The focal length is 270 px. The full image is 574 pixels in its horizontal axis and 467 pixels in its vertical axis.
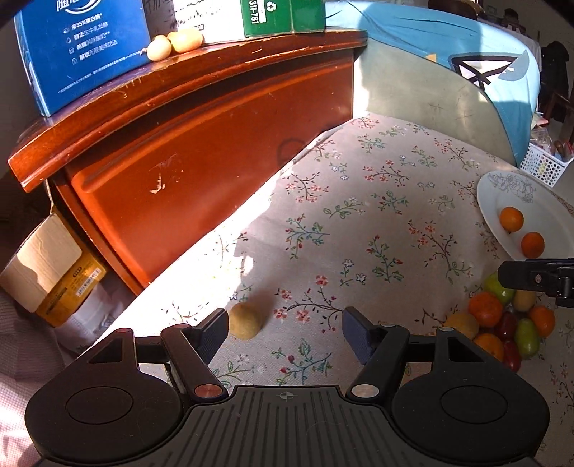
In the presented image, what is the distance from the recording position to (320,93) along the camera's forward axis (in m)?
0.332

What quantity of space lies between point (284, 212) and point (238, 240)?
0.059 m

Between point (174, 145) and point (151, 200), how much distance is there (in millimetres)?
51

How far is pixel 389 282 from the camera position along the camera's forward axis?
0.717 feet

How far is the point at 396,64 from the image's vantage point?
339 millimetres

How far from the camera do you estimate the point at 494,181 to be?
0.274 metres

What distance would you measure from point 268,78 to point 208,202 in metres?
0.150

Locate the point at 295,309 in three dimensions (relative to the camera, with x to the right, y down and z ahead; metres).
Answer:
(0.006, 0.049, 0.210)

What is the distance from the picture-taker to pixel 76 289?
293mm

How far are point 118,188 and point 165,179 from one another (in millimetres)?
45

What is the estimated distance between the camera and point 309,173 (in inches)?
12.60

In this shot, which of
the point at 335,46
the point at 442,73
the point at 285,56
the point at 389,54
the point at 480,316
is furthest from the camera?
the point at 389,54

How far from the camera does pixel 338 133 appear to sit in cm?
38.3

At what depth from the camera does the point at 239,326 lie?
0.604ft

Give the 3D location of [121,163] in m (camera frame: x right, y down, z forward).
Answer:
(-0.128, -0.065, 0.171)

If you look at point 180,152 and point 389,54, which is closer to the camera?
point 180,152

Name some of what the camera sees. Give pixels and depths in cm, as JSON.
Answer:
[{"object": "wooden cabinet", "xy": [201, 151], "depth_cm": 23.0}]

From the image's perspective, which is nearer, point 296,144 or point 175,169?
point 175,169
